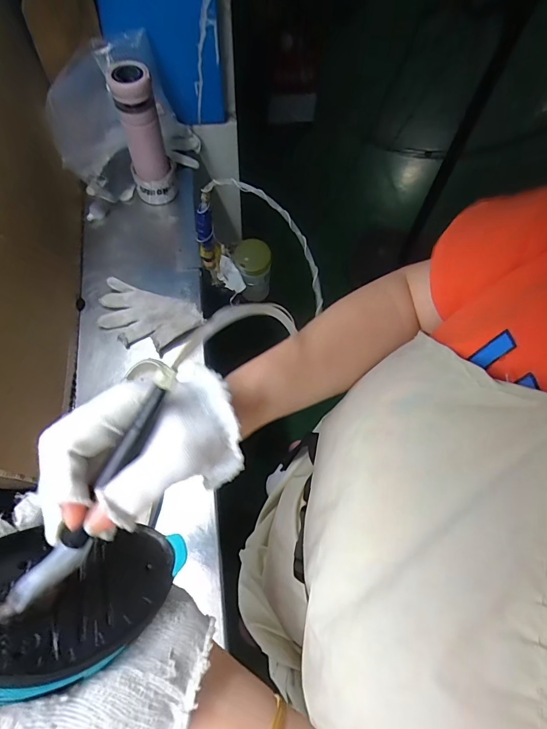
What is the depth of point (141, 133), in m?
0.693
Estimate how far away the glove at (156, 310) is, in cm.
69.1
